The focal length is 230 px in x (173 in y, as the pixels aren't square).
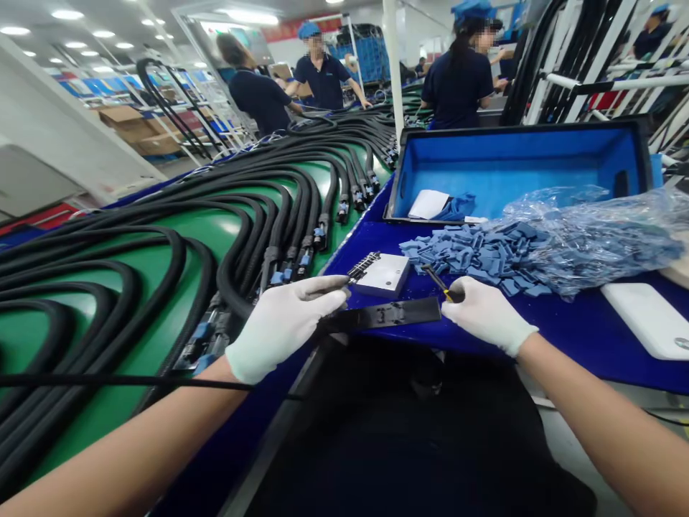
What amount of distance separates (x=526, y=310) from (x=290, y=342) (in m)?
0.383

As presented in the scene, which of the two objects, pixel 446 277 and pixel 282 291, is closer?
pixel 282 291

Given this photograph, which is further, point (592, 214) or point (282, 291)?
point (592, 214)

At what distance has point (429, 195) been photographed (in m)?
0.727

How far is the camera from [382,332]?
0.395 metres

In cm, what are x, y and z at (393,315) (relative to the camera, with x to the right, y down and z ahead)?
(5.9, 8.9, 26.2)

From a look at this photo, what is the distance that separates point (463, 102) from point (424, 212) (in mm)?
1472

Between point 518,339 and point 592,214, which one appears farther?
point 592,214

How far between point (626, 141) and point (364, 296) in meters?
0.863

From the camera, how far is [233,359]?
245 mm

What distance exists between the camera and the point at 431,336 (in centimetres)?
38.2

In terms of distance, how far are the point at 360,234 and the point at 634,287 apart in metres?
0.572

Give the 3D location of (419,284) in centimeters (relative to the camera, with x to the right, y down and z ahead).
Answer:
(15.9, 7.2, 44.9)

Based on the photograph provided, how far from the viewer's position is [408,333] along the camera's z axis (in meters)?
0.380

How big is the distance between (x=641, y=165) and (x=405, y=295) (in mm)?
717

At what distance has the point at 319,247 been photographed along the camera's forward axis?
67.6cm

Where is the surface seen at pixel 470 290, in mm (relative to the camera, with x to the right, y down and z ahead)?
(181, 61, 295)

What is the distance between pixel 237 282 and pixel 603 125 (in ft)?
3.676

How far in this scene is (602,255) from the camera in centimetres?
28.5

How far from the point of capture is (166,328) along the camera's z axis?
0.612 metres

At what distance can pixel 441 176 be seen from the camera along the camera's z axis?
73.1 centimetres
